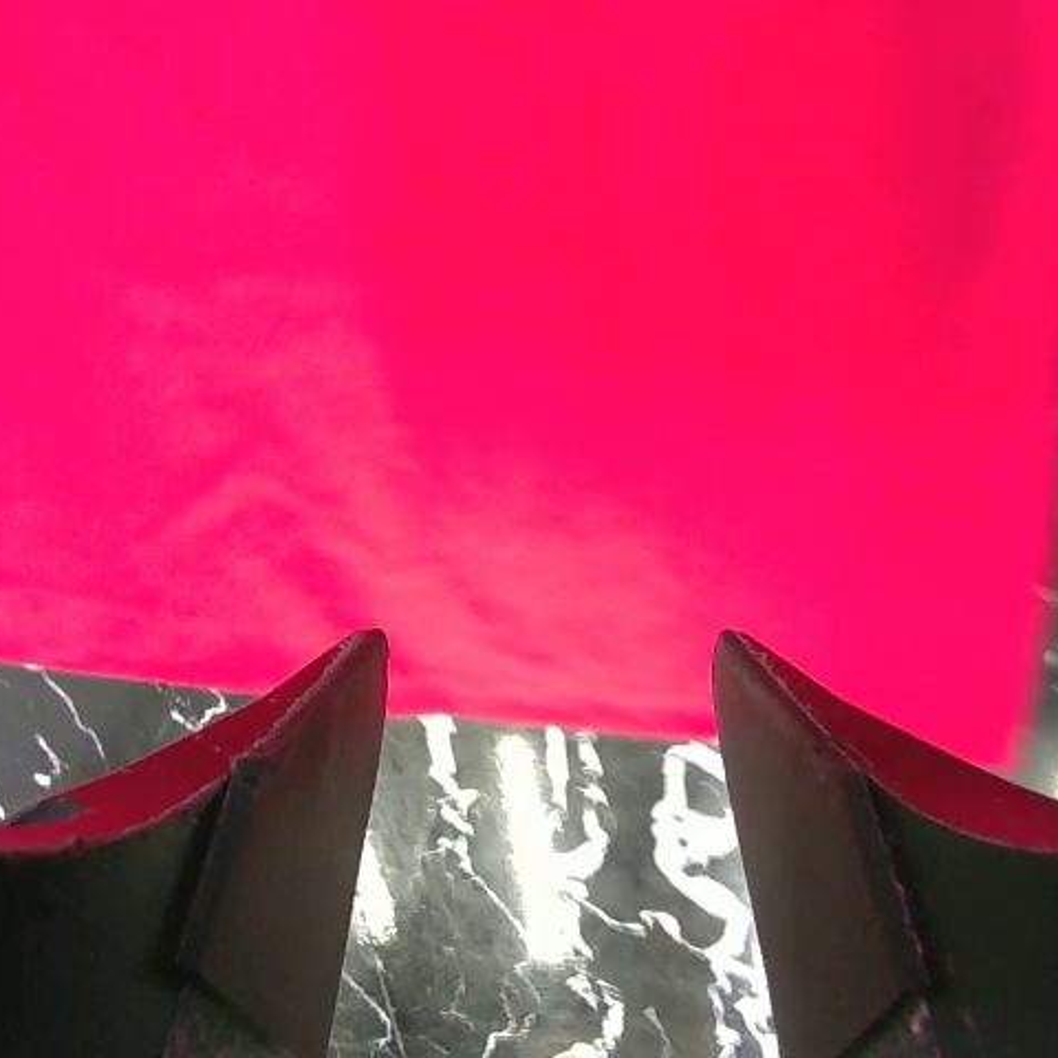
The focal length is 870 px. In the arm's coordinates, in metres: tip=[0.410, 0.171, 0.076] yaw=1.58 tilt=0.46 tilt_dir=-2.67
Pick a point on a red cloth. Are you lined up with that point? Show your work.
Red cloth: pixel (552, 342)
Spot straight below the gripper: (608, 501)
Offset right in the image ≈ -0.013 m
Offset up in the image ≈ 0.037 m
Image right, in the arm's axes = (cos(yaw), sin(yaw)) = (cos(1.58), sin(1.58)) = (-0.009, 1.000)
Image up, in the arm's axes = (-sin(yaw), cos(yaw)) = (-1.000, -0.009)
Move = offset right * image right + offset up * image up = -0.013 * (-0.009, 1.000) + 0.037 * (-1.000, -0.009) = (-0.037, -0.013) m
Target = tip + move = (0.410, 0.171) + (-0.037, -0.013) = (0.373, 0.158) m
Distance to move = sqrt((-0.037)^2 + (-0.013)^2) = 0.039 m
Lined up (within 0.02 m)? 0.039 >= 0.02, so no
